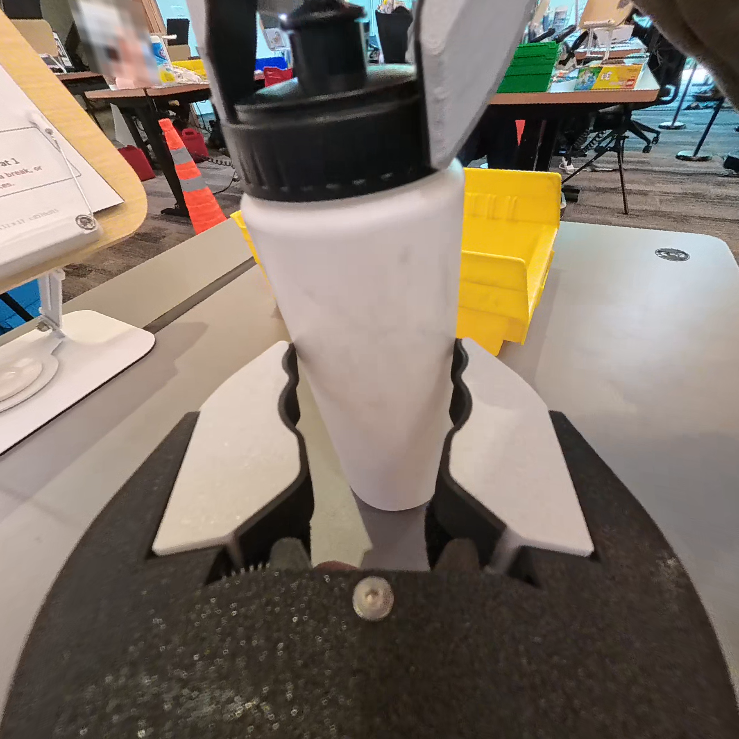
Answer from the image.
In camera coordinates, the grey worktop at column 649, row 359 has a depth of 28.4 cm.
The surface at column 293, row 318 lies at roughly 11.1 cm from the camera.
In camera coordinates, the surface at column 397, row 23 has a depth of 156.8 cm.
